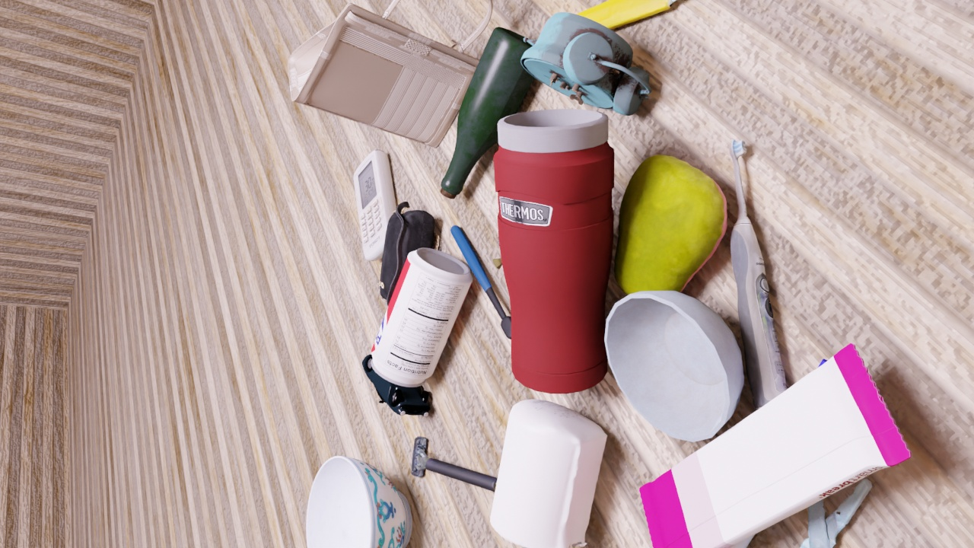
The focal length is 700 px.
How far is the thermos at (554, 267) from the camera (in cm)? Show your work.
Edges: (552, 110), (552, 393)
True span across the line of sight: about 21.3 cm
Span in pixels = 393 - 110 = 283 px
Distance from the camera = focal length * true span / span in pixels = 700 * 21.3 / 283 = 52.7 cm
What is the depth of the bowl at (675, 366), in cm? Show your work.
Edges: (674, 290), (674, 438)
True span across the line of sight: about 10.0 cm
Span in pixels = 438 - 290 = 148 px
Distance from the camera = focal length * true span / span in pixels = 700 * 10.0 / 148 = 47.3 cm
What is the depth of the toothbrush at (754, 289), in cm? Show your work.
Edges: (732, 141), (776, 396)
True span across the line of sight: about 17.2 cm
Span in pixels = sqrt((776 - 732)^2 + (396 - 141)^2) = 259 px
Distance from the camera = focal length * true span / span in pixels = 700 * 17.2 / 259 = 46.5 cm
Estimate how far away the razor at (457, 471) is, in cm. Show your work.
Edges: (411, 461), (496, 478)
True span across the line of sight: about 8.6 cm
Span in pixels = sqrt((496 - 411)^2 + (478 - 461)^2) = 87 px
Distance from the camera = focal length * true span / span in pixels = 700 * 8.6 / 87 = 69.2 cm
